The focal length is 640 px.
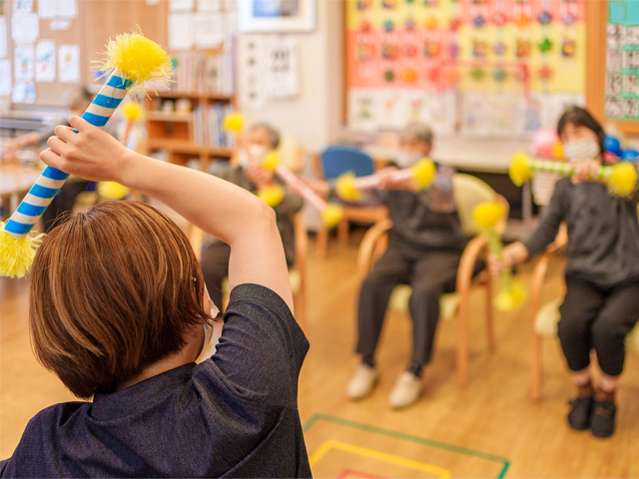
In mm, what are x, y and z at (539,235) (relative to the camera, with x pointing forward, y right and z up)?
(2521, 872, 18)

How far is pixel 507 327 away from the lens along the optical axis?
335 cm

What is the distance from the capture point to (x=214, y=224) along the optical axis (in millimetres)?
825

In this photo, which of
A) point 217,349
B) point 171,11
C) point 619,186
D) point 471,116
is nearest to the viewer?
point 217,349

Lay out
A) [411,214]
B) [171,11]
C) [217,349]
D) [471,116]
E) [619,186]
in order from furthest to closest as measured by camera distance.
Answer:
[171,11] > [471,116] > [411,214] > [619,186] > [217,349]

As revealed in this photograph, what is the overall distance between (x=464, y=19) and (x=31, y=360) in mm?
3542

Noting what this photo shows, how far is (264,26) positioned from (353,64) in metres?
0.76

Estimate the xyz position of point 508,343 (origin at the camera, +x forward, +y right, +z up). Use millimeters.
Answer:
(3156, 938, -517)

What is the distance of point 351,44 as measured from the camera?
16.3 ft

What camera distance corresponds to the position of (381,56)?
4.88 meters

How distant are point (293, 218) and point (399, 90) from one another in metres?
2.26

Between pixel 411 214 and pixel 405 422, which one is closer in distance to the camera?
pixel 405 422

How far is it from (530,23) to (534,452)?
311 centimetres

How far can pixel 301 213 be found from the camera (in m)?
3.04

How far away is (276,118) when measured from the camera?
16.6ft

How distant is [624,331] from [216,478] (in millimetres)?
1903

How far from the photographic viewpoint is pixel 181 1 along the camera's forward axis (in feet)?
17.5

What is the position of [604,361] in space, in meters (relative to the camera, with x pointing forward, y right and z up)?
(2.26, 1.01, -0.43)

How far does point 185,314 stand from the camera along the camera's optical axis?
0.76 metres

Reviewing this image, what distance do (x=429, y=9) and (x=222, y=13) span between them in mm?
1695

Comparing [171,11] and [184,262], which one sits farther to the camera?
[171,11]

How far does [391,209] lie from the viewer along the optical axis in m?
2.95

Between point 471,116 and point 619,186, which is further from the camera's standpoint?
point 471,116
